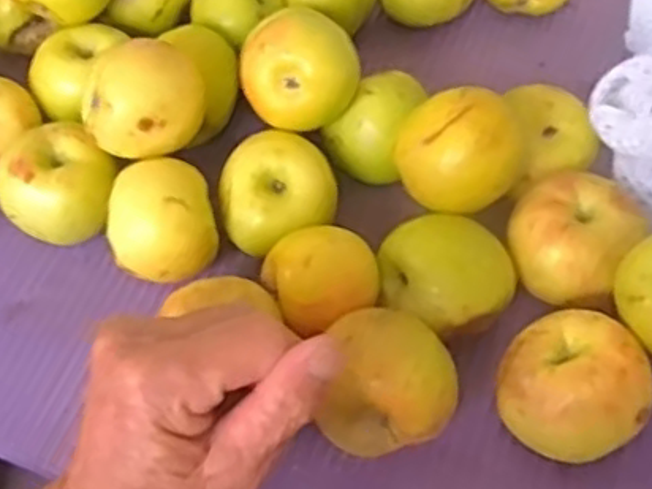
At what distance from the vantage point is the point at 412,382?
0.37 m

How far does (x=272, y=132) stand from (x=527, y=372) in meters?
0.17

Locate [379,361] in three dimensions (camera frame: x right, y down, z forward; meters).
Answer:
(0.022, 0.048, 0.370)

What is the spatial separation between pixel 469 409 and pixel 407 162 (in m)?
0.12

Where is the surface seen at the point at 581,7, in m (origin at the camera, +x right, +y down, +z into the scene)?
(0.167, -0.156, 0.584)

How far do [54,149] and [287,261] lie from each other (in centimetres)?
13.9

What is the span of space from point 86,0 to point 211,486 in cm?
31.9

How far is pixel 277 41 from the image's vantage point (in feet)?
1.42

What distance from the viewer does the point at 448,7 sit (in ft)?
1.80

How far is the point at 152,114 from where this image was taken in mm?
426

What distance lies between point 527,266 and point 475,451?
90 mm

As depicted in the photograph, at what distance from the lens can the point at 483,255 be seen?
423 millimetres

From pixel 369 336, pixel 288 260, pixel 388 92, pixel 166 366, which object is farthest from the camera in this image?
pixel 388 92

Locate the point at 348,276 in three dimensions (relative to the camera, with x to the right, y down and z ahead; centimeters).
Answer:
(1.1, 1.5, 41.7)

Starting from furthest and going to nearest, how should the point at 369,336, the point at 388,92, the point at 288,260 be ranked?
the point at 388,92, the point at 288,260, the point at 369,336

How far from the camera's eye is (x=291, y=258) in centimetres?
41.7

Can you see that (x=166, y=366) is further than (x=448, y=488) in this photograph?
No

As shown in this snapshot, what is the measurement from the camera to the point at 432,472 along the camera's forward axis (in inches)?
16.13

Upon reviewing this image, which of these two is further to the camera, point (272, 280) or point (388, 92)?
point (388, 92)

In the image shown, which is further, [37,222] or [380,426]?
[37,222]

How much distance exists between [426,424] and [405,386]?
22 mm

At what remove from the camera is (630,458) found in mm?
417

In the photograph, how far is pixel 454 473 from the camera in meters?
0.41
